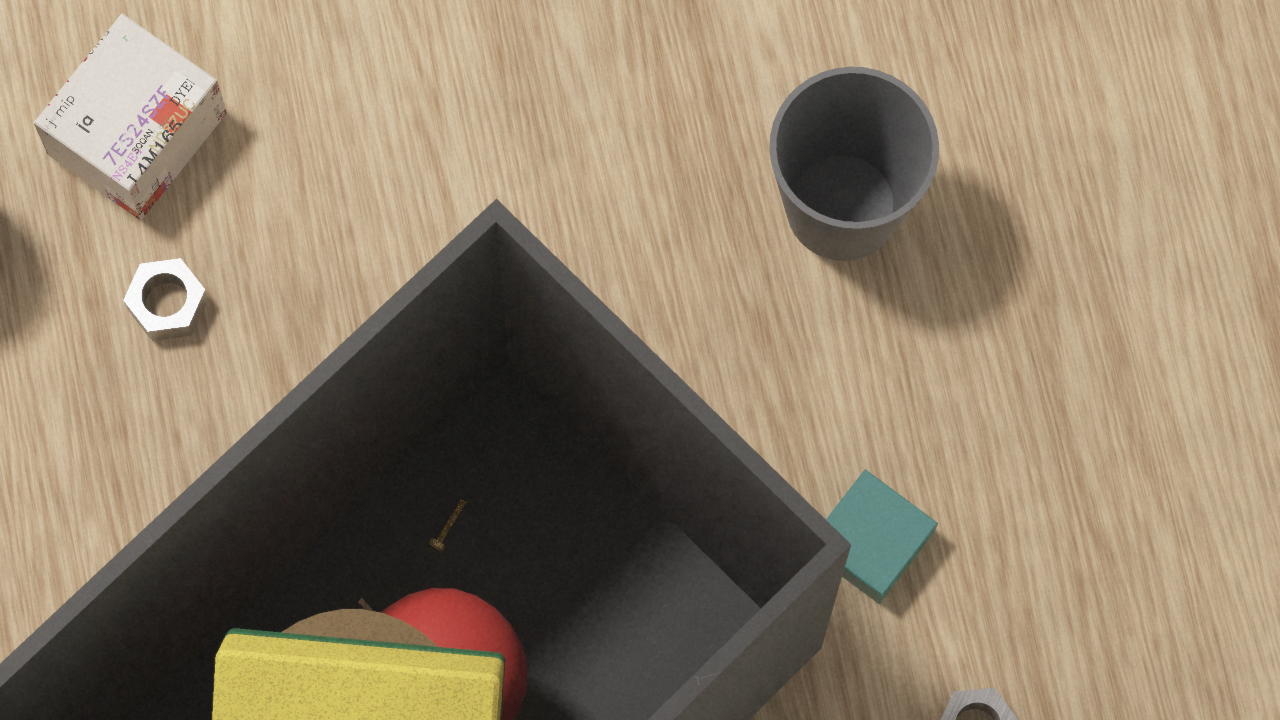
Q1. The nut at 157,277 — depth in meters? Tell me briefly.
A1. Maybe 1.79 m.

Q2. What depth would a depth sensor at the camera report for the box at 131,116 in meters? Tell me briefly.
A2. Estimated at 1.77 m.

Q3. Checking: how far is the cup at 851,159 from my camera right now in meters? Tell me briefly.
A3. Roughly 1.81 m from the viewpoint.

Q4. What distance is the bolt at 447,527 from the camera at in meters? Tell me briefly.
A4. 1.76 m.

